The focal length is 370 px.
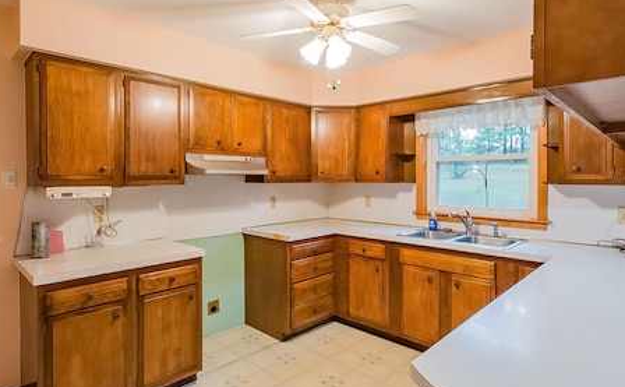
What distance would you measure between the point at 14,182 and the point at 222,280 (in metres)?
1.78

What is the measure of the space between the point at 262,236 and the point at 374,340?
133 cm

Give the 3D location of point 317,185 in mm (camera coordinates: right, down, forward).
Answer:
(48, -105, 4299)

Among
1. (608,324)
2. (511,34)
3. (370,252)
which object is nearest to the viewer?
(608,324)

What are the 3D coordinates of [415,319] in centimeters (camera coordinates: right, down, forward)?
(83, 102, 310)

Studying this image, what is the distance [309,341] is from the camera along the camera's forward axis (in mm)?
3235

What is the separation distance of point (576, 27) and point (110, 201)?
2.82 m

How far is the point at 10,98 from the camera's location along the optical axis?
87.8 inches

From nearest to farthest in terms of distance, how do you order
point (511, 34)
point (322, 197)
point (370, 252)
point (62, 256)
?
point (62, 256) < point (511, 34) < point (370, 252) < point (322, 197)

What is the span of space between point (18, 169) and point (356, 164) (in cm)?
277

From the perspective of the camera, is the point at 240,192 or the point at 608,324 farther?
the point at 240,192

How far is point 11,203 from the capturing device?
88.5 inches

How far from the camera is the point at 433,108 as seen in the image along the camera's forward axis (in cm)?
327

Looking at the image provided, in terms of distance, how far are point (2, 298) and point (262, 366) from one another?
1.79 meters

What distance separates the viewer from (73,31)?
2164 mm

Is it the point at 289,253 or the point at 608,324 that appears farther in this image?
the point at 289,253

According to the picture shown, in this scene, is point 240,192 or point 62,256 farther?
point 240,192

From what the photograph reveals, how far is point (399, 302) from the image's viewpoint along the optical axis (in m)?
3.19

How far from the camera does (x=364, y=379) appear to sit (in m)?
2.66

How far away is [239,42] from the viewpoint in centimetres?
293

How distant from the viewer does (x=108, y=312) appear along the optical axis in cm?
212

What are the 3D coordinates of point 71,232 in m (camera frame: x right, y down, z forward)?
(-1.66, 0.27, 2.48)

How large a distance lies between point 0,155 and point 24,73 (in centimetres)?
55
